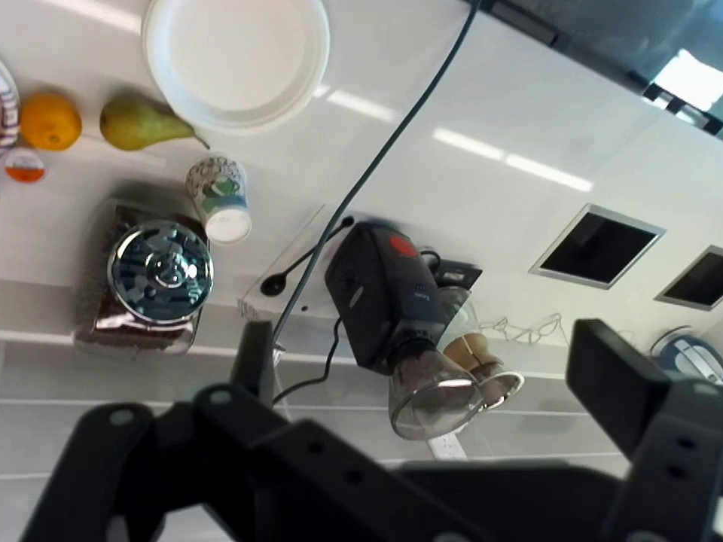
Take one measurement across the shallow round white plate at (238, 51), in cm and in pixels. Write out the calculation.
Real size ≈ 21.7 cm
Edges: (149, 66), (325, 66)
Size in pixels = 325 - 149 = 176 px
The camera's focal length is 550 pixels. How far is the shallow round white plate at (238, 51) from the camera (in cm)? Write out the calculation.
Distance from the camera = focal length × real size / size in pixels = 550 × 21.7 / 176 = 67.8 cm
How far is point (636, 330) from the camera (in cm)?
149.1
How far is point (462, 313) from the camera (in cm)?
115.9
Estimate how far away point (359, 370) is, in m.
1.032
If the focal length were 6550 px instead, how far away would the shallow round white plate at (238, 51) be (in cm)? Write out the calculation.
Distance from the camera = focal length × real size / size in pixels = 6550 × 21.7 / 176 = 807.6 cm
